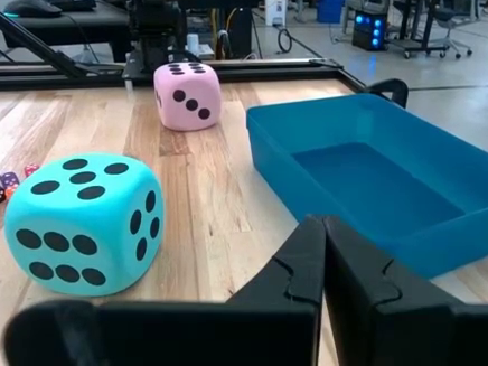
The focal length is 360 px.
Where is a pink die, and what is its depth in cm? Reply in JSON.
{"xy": [188, 93], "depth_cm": 48.8}
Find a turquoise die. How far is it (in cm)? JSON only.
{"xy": [86, 207], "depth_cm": 22.8}
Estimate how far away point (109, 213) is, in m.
0.232
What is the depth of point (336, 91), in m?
0.715
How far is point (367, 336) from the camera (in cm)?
6.2
